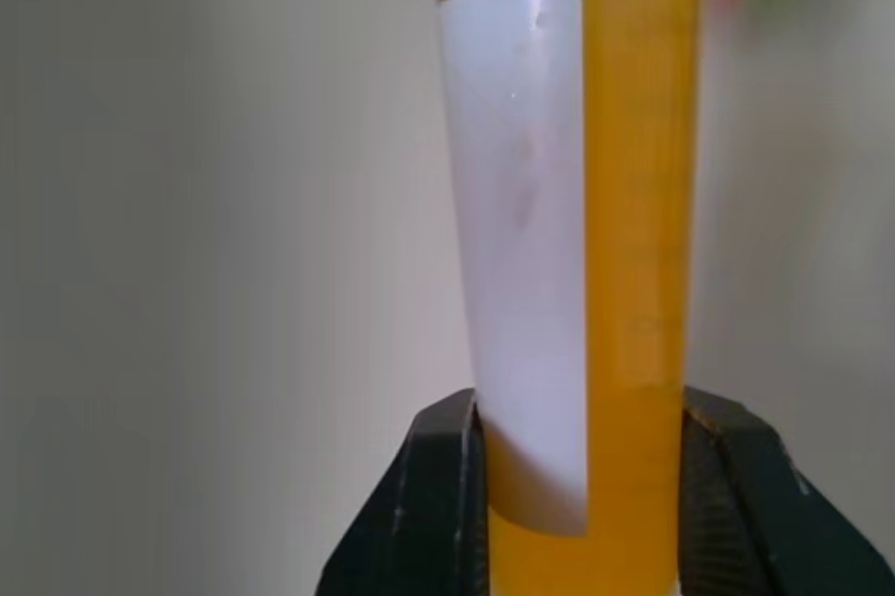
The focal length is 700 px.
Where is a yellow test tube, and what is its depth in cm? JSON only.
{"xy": [569, 41], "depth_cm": 6.6}
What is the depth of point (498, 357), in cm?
7.8
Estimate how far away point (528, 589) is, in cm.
8.5
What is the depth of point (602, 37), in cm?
6.6
